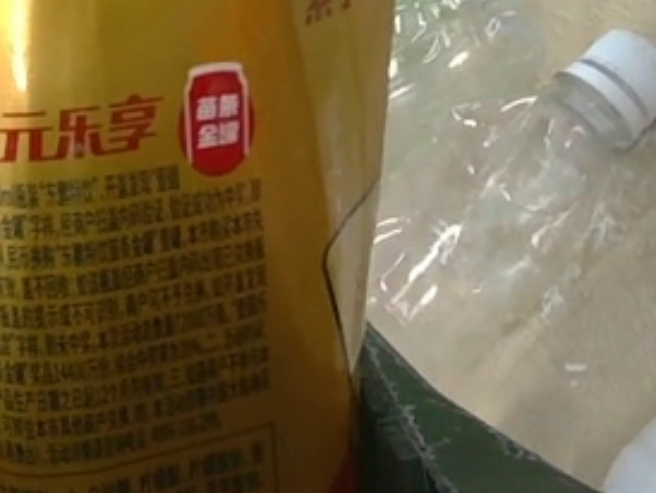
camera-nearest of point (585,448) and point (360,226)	point (360,226)
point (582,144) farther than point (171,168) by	22.9 cm
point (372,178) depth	10.0 cm
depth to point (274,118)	8.2 cm
